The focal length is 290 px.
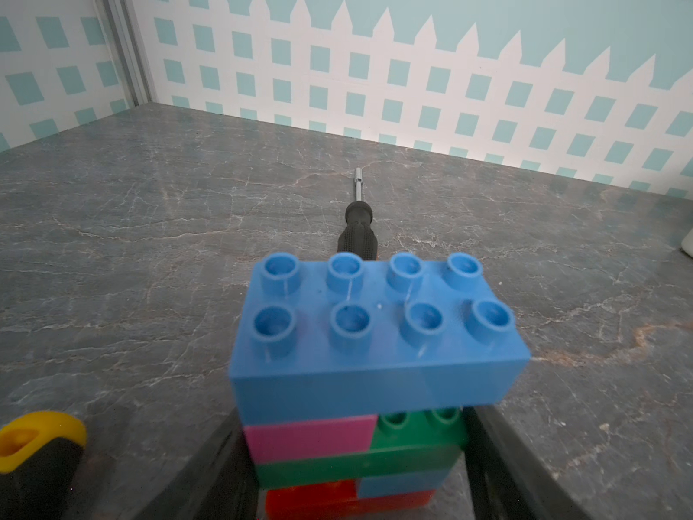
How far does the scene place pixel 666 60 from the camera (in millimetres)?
359

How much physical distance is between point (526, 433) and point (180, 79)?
0.61 m

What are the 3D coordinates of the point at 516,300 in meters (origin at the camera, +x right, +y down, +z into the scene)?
(0.132, 0.029, 0.218)

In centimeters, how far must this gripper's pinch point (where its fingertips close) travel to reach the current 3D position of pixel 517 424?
10.6

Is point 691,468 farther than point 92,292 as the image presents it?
No

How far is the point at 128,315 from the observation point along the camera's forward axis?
0.586ft

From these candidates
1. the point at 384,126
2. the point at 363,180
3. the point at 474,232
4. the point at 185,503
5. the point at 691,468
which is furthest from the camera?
the point at 384,126

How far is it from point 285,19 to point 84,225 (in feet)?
1.18

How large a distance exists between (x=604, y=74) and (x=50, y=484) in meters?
0.62

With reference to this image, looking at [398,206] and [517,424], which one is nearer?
[517,424]

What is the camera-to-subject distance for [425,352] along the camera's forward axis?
62 millimetres

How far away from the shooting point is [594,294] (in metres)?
0.23

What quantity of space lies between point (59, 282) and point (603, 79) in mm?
625

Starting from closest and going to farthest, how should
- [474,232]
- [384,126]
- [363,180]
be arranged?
[474,232] < [363,180] < [384,126]

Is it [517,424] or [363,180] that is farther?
[363,180]

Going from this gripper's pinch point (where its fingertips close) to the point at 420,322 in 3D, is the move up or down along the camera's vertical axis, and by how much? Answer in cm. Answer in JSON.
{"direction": "up", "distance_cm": 3.5}

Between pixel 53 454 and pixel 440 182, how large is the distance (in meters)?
0.37

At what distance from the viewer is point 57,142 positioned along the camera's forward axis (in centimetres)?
33.5

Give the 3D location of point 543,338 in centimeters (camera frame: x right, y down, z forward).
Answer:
(13.5, 5.0, 19.3)

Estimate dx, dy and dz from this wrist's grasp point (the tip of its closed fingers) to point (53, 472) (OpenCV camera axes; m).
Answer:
(-0.103, 0.018, 0.007)

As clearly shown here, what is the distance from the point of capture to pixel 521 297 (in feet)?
0.73

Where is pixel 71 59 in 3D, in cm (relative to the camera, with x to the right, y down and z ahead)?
(-36.4, -25.0, 39.7)

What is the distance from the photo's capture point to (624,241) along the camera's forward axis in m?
0.30

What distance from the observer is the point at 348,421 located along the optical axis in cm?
6.9

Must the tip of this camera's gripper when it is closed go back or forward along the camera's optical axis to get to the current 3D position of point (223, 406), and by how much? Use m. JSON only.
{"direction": "forward", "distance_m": 0.048}

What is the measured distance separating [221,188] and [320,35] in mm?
272

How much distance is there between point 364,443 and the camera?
0.250 feet
